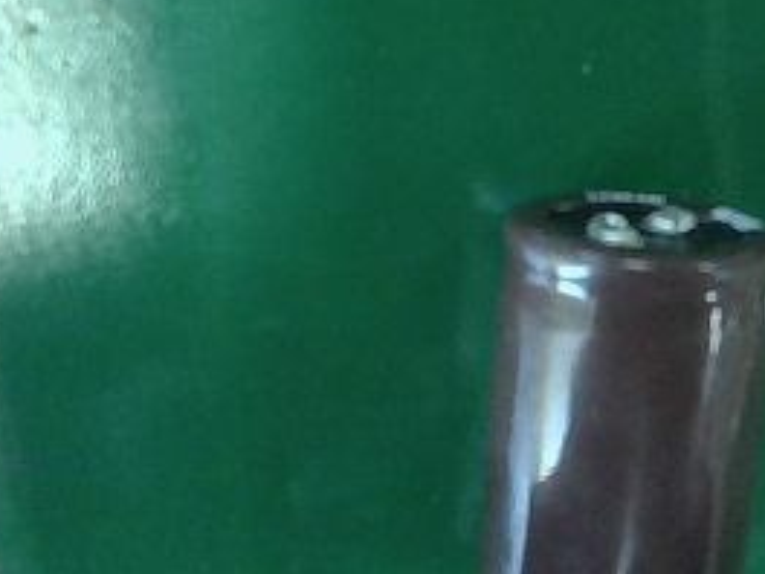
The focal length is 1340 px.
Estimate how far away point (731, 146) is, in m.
0.16
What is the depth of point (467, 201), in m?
0.16
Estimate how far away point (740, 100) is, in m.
0.16
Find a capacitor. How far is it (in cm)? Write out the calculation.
Pixel: (636, 314)
Edges: (490, 445), (758, 464)
Size in pixels = √((758 − 490)² + (464 − 445)²) = 269 px
True size ≈ 2.8 cm
Distance = focal length × true size / size in pixels = 1340 × 2.8 / 269 = 13.9 cm
